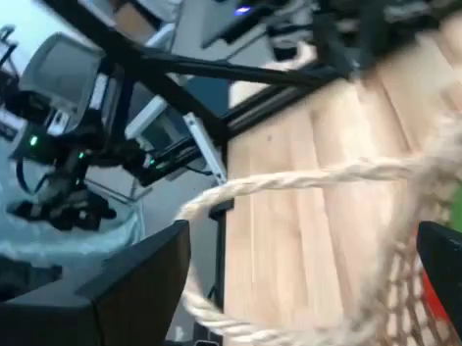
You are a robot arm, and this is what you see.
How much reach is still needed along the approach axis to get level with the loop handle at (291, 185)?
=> Looks like 7.1 centimetres.
